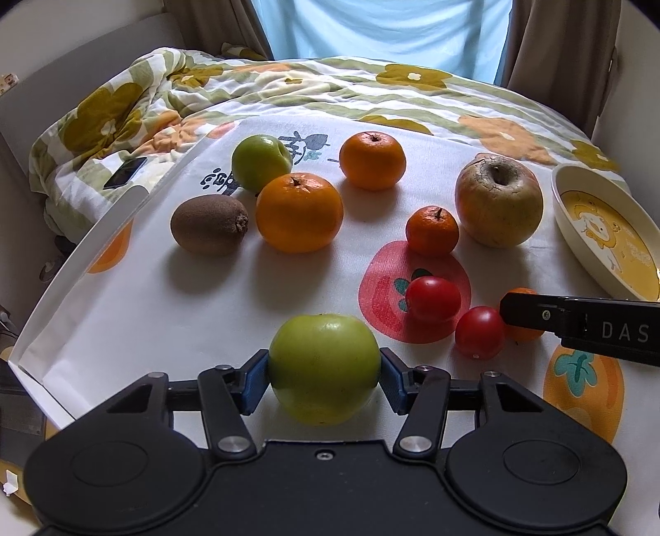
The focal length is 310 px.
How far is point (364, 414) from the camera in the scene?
0.156 metres

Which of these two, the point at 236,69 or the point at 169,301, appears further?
the point at 236,69

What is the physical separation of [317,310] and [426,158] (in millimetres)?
214

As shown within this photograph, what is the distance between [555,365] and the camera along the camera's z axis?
161 millimetres

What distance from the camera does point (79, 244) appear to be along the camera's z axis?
0.612ft

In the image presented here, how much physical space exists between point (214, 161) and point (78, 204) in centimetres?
58.5

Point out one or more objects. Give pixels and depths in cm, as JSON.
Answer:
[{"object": "dish", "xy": [578, 231], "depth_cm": 18.4}, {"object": "printed cloth", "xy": [165, 309], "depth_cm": 19.9}]

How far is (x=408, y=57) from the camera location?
3.834ft

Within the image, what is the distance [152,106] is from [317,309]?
973 millimetres

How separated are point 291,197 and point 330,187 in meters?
0.031

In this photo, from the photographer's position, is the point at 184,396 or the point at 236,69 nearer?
the point at 184,396

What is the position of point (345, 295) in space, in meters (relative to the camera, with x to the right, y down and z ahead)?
(0.013, 0.006, 0.201)

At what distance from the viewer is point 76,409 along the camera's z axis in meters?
0.146

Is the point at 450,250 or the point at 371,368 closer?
the point at 371,368

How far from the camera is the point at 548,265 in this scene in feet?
0.684

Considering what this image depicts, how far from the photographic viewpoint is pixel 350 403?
123 mm

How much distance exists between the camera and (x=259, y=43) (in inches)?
48.45

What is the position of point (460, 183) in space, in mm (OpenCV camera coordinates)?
(101, -77, 204)
